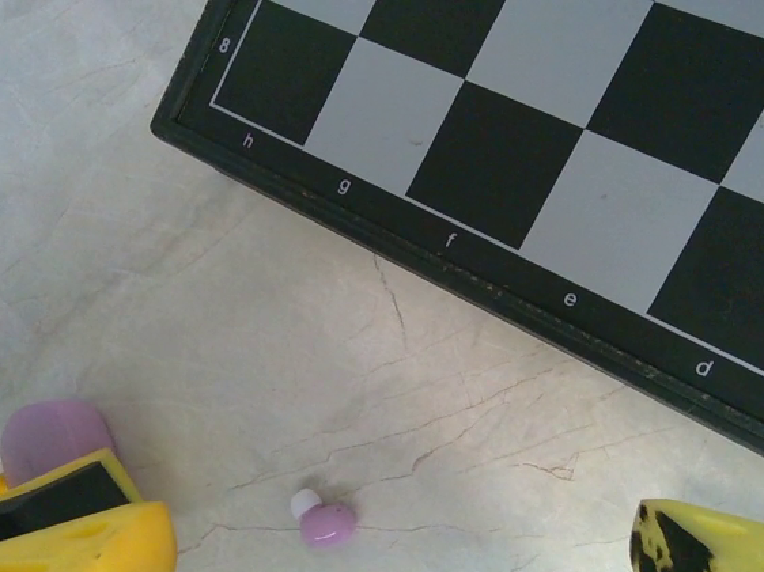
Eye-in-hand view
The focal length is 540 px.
Going by the picture alone, is the case seen at x=46, y=432 up or down from the black-and-white chessboard seen at x=577, y=136? One word. -> Down
Would a person carrying the case seen at x=46, y=432 over to the black-and-white chessboard seen at x=577, y=136 have to move it toward the right or the left side of the photo? -> Right
